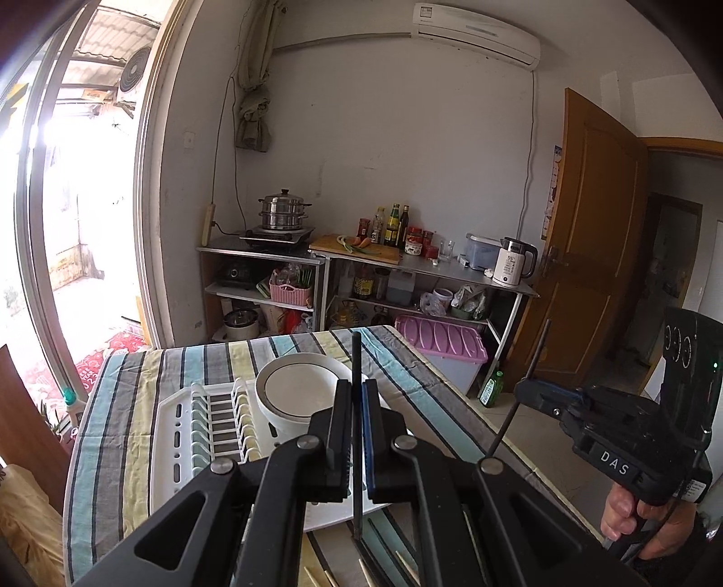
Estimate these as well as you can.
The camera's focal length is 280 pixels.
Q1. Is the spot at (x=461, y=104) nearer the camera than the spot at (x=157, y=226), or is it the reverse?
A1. The spot at (x=157, y=226)

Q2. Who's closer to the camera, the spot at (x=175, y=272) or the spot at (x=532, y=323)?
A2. The spot at (x=175, y=272)

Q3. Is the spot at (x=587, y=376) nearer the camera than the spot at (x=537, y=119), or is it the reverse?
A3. The spot at (x=537, y=119)

